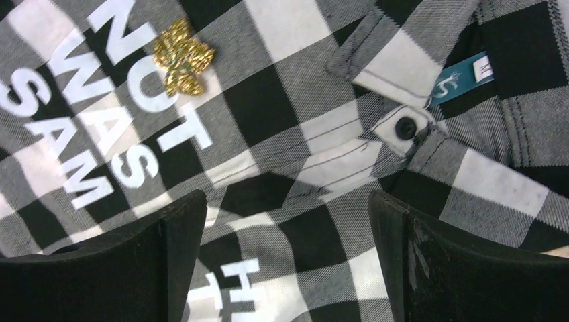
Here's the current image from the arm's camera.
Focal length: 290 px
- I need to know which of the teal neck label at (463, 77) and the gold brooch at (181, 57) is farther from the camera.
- the gold brooch
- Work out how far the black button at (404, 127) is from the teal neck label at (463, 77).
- 37 mm
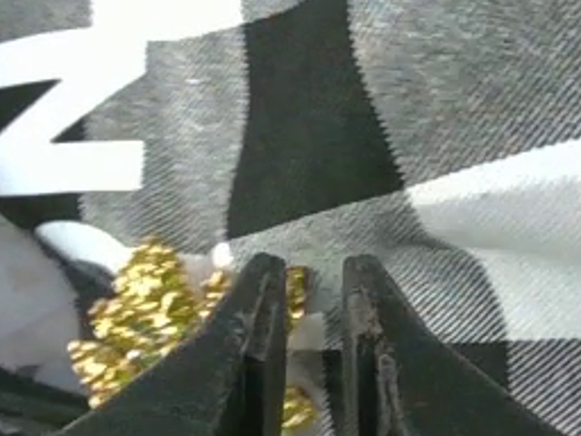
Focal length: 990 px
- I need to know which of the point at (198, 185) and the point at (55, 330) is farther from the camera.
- the point at (55, 330)
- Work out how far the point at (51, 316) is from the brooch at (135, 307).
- 53 mm
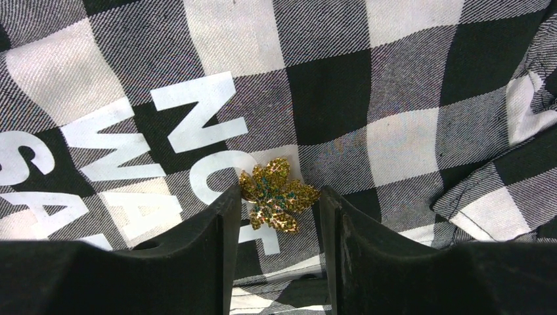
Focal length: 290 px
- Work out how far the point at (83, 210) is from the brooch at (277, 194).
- 103 mm
